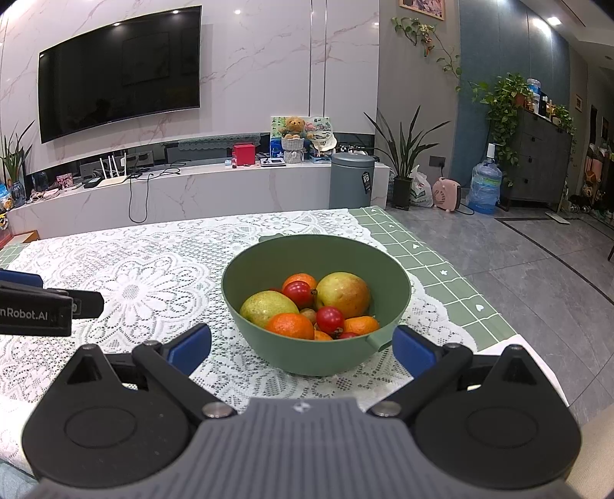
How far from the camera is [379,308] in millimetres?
339

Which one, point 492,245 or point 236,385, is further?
point 492,245

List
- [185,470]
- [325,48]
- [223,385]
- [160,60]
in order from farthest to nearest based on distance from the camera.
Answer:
[325,48] → [160,60] → [223,385] → [185,470]

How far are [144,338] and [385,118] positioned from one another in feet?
6.849

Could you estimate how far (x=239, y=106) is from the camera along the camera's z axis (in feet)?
5.390

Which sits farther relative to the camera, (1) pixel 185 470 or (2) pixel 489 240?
(2) pixel 489 240

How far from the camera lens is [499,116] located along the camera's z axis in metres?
1.849

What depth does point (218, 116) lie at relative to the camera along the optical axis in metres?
1.647

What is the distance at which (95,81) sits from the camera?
1.212 meters

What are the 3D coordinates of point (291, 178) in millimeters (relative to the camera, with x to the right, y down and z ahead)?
(-69, -488, 1690)

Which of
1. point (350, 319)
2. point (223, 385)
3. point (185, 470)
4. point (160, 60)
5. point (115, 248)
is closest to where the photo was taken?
point (185, 470)

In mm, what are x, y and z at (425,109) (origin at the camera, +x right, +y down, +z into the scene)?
(961, -1167, 1877)

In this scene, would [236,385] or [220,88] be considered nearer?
[236,385]

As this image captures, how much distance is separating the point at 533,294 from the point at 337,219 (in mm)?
1147

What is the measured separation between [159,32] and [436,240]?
2133 mm

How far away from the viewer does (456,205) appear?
1934mm

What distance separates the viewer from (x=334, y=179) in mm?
1604

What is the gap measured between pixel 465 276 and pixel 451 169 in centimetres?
137.4

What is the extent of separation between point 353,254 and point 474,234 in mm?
1669

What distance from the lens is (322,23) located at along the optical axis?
1.454 meters

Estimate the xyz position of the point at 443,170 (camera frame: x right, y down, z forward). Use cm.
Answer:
(121.2, -76.2, 217.7)

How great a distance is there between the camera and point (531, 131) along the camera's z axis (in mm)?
1798

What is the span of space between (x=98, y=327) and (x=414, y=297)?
457 mm
